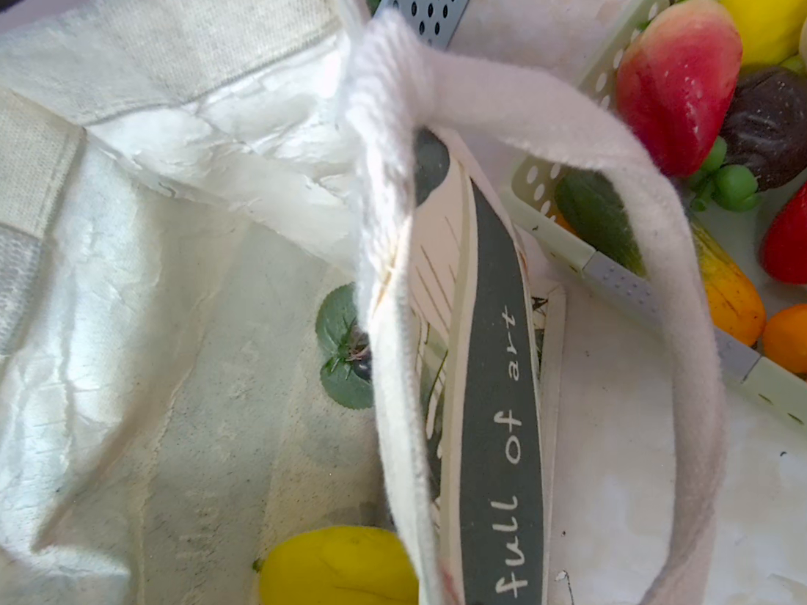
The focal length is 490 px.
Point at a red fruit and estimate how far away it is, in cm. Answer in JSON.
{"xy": [678, 67], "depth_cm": 22.9}
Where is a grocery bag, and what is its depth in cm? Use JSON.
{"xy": [190, 165], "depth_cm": 17.2}
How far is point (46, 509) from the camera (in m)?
0.186
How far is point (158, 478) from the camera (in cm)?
23.0
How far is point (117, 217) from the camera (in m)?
0.178
